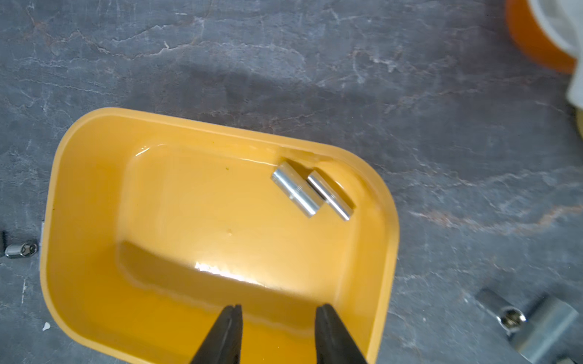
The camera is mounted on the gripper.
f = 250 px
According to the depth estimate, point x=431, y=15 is 20.5 centimetres from the camera.
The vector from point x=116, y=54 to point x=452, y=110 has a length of 31.3 centimetres.
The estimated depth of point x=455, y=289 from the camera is 21.2 centimetres.
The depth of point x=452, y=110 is 20.6 centimetres.
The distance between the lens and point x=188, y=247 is 23.0 centimetres.
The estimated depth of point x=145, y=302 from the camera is 22.0 centimetres.
